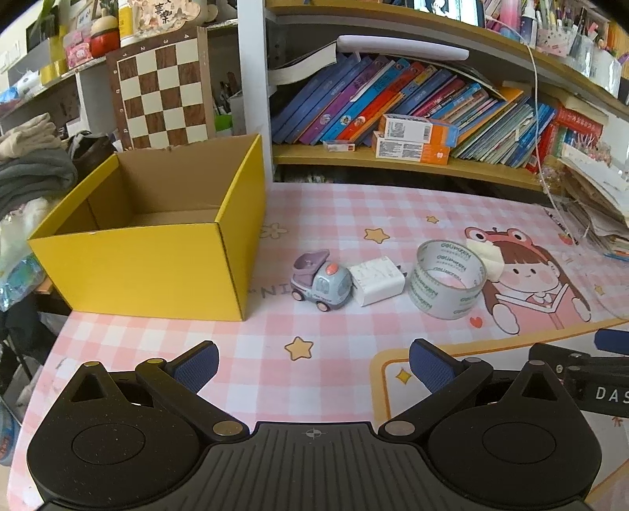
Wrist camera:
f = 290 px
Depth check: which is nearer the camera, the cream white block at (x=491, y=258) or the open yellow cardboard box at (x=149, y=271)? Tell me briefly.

That's the open yellow cardboard box.

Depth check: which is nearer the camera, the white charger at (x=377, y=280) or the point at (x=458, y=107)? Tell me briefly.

That's the white charger at (x=377, y=280).

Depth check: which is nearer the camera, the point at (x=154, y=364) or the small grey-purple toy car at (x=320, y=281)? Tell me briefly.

That's the point at (x=154, y=364).

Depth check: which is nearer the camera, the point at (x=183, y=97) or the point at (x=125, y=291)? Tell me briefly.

That's the point at (x=125, y=291).

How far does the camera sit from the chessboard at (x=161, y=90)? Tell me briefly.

30.2cm, roughly.

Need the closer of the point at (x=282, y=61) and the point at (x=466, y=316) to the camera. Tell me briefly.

The point at (x=466, y=316) is nearer.

